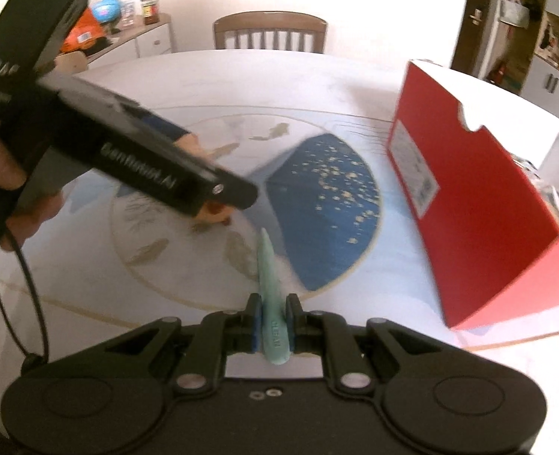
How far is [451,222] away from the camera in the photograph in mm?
177

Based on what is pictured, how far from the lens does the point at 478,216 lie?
0.145 metres

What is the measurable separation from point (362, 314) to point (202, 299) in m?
0.115

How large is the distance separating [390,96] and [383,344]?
1.520 ft

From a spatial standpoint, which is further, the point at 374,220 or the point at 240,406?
the point at 374,220

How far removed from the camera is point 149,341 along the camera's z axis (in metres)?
0.077

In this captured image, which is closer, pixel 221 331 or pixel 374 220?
pixel 221 331

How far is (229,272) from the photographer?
0.204 m

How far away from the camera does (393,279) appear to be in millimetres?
204

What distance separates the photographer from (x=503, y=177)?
0.121 m

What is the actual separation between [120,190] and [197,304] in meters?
0.161

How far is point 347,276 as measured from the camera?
0.205 metres

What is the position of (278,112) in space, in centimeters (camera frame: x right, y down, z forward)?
(-0.1, -15.7, 35.8)

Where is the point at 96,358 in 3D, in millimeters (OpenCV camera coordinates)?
(-47, 34, 55)

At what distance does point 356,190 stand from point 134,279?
0.216m

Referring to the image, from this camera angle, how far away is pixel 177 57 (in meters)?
0.539

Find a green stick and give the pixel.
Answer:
[271, 294]

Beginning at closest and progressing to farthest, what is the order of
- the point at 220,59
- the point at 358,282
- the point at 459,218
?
the point at 459,218 < the point at 358,282 < the point at 220,59
